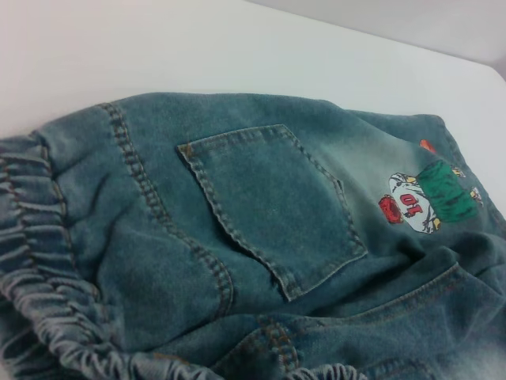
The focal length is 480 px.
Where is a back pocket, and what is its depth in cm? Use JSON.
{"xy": [269, 206], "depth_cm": 31.3}
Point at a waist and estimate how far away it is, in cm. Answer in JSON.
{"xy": [32, 237], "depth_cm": 20.6}
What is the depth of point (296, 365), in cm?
21.5
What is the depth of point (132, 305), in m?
0.209
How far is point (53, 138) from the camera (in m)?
0.222
